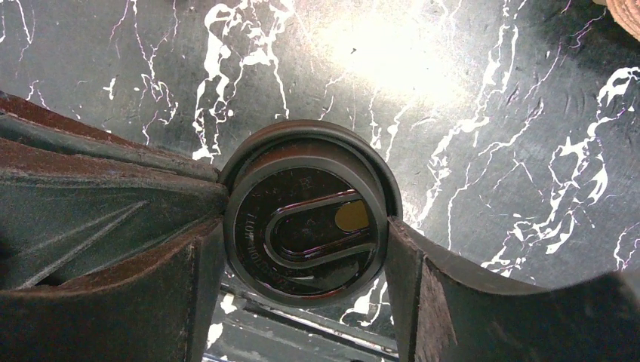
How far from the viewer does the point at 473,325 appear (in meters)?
0.061

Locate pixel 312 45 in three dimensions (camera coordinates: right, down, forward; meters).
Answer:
(-0.006, -0.099, 0.232)

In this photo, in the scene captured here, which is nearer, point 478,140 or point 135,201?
point 135,201

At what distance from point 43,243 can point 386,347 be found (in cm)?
28.4

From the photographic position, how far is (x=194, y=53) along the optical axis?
236mm

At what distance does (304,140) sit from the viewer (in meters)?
0.136

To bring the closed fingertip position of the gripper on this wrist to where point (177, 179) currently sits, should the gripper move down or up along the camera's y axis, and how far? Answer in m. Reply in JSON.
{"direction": "up", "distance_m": 0.019}

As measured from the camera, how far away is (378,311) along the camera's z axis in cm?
29.1

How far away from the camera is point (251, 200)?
0.432 ft

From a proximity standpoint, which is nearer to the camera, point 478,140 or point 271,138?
point 271,138

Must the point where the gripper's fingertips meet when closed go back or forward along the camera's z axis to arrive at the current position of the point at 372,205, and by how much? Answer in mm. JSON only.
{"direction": "back", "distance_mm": 20}

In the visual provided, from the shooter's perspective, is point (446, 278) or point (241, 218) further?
point (241, 218)

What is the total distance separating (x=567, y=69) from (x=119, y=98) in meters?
0.330

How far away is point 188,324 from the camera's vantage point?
100 mm

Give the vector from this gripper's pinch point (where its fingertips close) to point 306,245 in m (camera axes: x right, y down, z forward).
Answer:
(0.002, 0.008, -0.010)

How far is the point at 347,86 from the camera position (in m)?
0.239

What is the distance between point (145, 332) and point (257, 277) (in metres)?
0.067

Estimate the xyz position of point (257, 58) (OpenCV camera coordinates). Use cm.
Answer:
(-4.5, -9.1, 23.5)

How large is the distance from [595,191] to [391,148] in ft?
0.548

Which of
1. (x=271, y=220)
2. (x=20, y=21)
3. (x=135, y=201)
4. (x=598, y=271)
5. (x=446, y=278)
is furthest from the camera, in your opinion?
(x=598, y=271)

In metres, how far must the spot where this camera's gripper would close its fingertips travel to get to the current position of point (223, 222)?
0.035

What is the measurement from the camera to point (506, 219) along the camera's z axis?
264 mm

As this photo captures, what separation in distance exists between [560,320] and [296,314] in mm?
279

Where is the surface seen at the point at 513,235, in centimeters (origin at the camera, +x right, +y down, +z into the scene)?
(15.9, 4.2, 26.8)

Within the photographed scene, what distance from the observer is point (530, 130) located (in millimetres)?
245

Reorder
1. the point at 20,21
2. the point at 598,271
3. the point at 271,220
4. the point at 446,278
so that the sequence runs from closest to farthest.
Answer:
1. the point at 446,278
2. the point at 271,220
3. the point at 20,21
4. the point at 598,271

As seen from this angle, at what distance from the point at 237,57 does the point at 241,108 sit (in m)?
0.036
